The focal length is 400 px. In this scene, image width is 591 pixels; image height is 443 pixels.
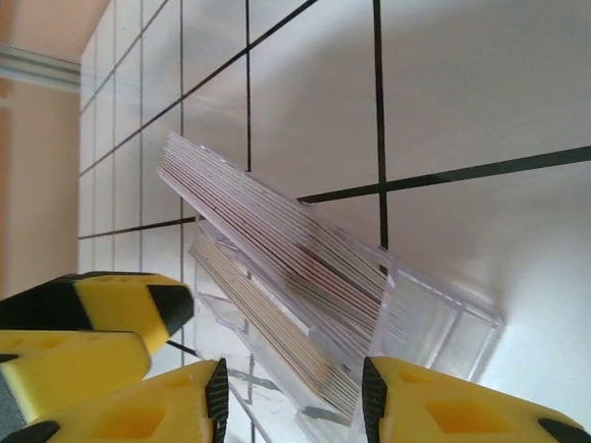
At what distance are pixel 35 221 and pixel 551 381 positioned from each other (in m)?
0.749

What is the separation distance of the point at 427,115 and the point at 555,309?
0.078 metres

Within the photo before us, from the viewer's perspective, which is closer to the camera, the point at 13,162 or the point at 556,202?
the point at 556,202

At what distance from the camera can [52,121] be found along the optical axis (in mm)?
690

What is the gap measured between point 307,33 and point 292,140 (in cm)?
5.4

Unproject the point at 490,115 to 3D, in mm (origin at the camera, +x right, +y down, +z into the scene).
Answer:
(63, -34, 132)

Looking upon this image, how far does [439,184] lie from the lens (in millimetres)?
145

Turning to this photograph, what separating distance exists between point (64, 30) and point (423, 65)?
2.037 feet

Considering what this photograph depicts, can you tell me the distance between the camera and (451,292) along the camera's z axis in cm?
14.0

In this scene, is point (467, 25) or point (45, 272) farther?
point (45, 272)

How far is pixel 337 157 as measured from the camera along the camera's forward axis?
0.186 meters

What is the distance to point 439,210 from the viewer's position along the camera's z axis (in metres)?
0.145

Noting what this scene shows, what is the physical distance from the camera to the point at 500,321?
0.127 meters

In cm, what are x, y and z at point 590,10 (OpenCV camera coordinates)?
(8.1, -5.8, 11.3)

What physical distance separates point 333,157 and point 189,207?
158 mm

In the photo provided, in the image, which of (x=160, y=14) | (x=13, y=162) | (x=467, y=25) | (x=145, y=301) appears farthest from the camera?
(x=13, y=162)

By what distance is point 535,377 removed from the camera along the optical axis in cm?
11.9

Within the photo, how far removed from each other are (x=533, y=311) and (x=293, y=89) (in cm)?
15.2

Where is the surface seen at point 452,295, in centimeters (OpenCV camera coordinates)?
(5.5, 2.6, 14.0)

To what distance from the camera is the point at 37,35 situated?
598mm

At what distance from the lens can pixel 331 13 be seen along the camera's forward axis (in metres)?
0.192

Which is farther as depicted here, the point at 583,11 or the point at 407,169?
the point at 407,169

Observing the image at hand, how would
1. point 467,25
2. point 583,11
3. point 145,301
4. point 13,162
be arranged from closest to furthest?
1. point 583,11
2. point 467,25
3. point 145,301
4. point 13,162
